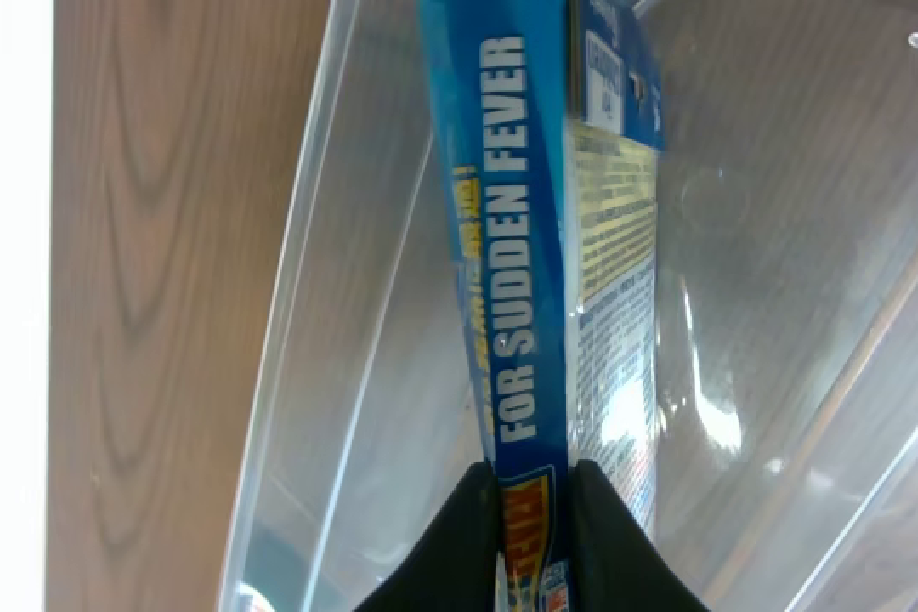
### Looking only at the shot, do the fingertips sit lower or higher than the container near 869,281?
Lower.

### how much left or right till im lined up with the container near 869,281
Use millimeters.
95 millimeters right.

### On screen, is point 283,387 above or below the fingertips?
Above.

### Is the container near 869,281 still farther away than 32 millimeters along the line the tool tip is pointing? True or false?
True.

